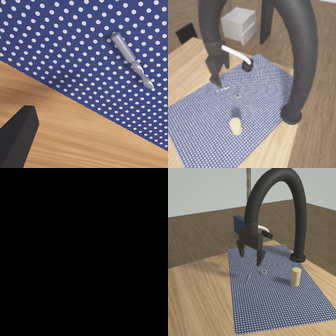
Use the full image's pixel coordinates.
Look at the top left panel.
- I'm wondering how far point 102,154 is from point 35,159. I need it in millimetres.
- ~105 millimetres
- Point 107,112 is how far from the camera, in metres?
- ~0.270 metres
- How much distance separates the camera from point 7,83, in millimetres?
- ~268 millimetres
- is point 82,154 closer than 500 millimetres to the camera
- yes
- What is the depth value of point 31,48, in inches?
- ~9.0 inches
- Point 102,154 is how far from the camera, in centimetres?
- ~33.2 centimetres
